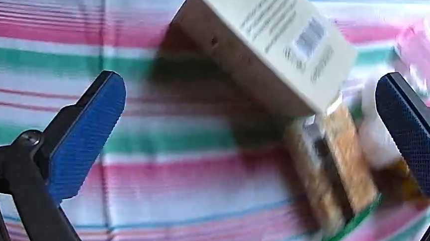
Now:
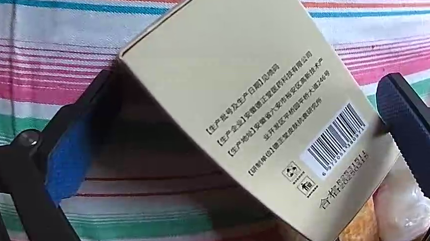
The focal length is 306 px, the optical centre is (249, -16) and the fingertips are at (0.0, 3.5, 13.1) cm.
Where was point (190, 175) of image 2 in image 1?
[220, 102]
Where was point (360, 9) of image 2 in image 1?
out of view
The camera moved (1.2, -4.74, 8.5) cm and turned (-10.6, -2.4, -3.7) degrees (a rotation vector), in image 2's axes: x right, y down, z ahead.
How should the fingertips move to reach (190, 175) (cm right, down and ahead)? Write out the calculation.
Same point in image 1: (220, 102)
Lens distortion: too large to triangulate
Depth by eye: about 11.4 cm
Right of the camera: about -2.6 cm
Down from the camera: about 8.4 cm
Offset = (right, down, depth) - fingertips = (-2.6, 8.4, 11.4) - (0.0, 3.5, 13.1) = (-2.6, 4.9, -1.7) cm
Between the fingers? no
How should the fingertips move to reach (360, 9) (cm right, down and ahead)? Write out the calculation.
Same point in image 1: out of view, so can't triangulate
Depth by eye: about 16.8 cm
Right of the camera: about 6.4 cm
Down from the camera: about 1.4 cm
Offset = (right, down, depth) - fingertips = (6.4, 1.4, 16.8) - (0.0, 3.5, 13.1) = (6.4, -2.1, 3.7) cm
Between the fingers? no
